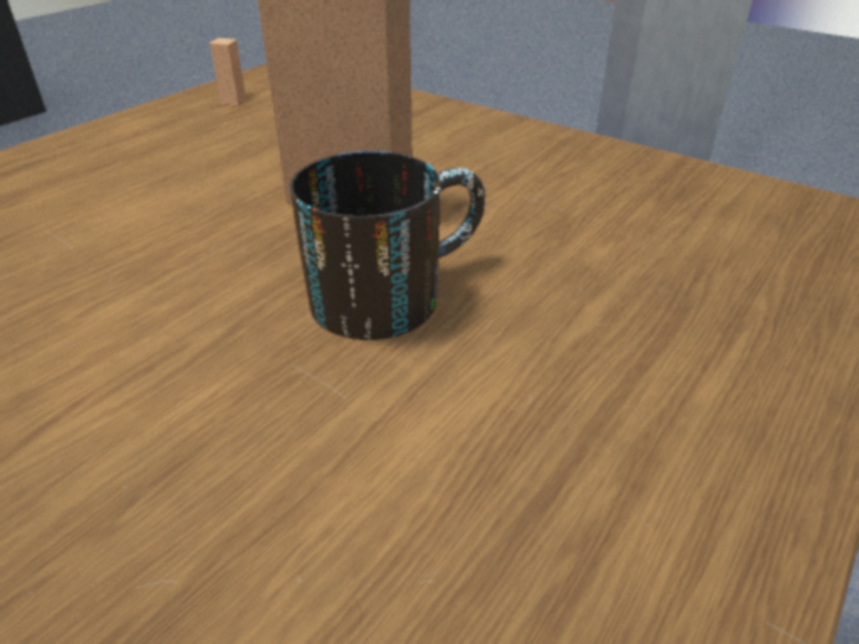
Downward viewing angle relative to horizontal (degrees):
37°
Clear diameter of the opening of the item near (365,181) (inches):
2.9 inches
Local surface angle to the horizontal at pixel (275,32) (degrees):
90°
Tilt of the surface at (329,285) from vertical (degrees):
2°
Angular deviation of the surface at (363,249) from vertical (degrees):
1°
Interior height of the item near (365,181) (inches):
2.8 inches
